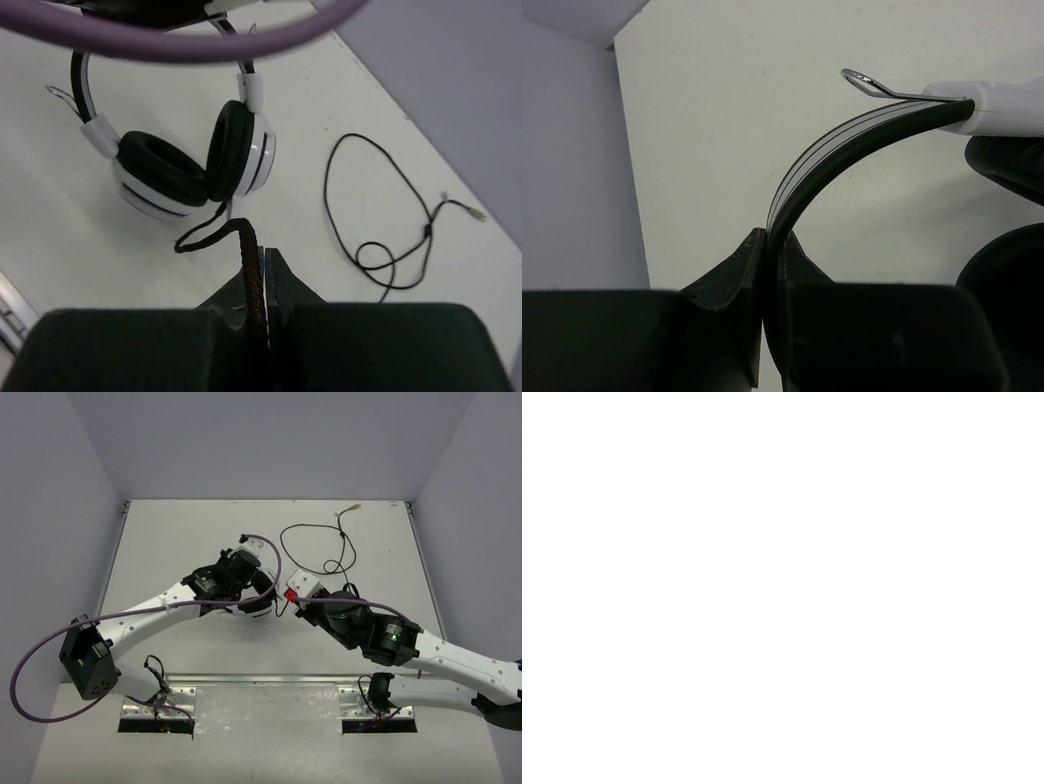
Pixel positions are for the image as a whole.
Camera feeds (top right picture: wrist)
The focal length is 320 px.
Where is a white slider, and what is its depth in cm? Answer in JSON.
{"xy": [1003, 106], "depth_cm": 11.1}
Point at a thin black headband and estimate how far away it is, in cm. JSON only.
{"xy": [847, 142], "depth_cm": 11.3}
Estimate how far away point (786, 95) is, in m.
0.385
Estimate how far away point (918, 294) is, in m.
0.034
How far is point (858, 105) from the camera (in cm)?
33.5
